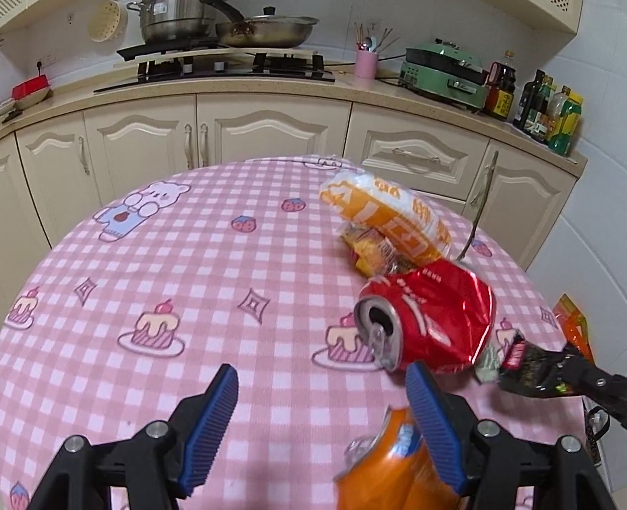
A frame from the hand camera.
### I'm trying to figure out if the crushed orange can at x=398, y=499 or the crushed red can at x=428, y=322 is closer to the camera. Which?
The crushed orange can, I think.

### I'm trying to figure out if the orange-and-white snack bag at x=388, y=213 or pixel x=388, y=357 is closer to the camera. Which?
Pixel x=388, y=357, I think.

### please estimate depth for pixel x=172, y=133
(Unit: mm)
Roughly 757 millimeters from the viewpoint.

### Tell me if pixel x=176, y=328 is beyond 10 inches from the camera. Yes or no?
no

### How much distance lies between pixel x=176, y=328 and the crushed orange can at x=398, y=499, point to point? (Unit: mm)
Around 184 millimeters, point to point.

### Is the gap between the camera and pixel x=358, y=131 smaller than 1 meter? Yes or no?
yes

